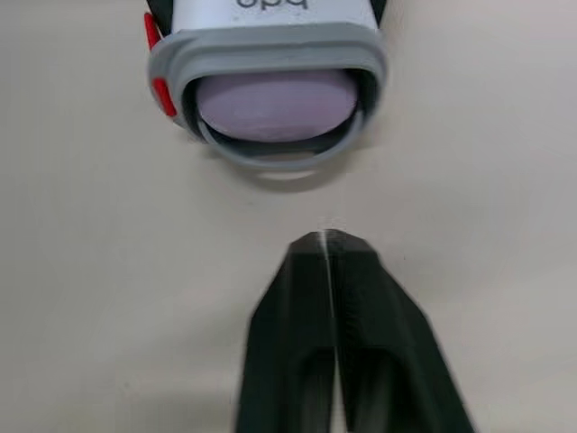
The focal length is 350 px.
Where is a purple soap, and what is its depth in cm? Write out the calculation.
Pixel: (273, 107)
Edge pixels: (199, 111), (355, 103)
Size in the image = √((355 − 199)² + (111 − 103)²) = 156 px
Actual size ≈ 4.7 cm
Distance from the camera = focal length × actual size ÷ size in the image = 350 × 4.7 ÷ 156 = 10.5 cm
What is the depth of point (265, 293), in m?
0.071
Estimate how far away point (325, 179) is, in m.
0.130
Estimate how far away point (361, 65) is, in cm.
9.6
